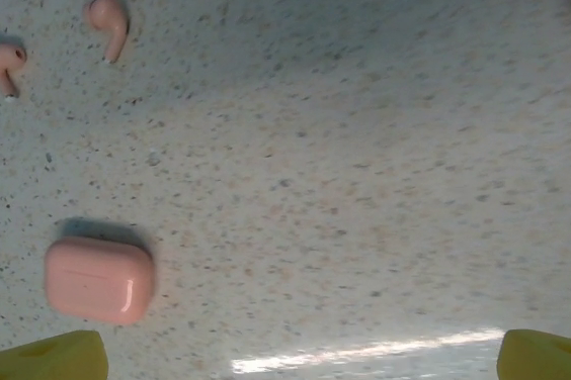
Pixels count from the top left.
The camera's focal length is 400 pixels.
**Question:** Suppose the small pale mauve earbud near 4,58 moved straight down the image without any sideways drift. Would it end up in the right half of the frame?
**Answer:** No

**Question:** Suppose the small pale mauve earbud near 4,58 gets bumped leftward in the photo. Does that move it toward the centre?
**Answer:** No

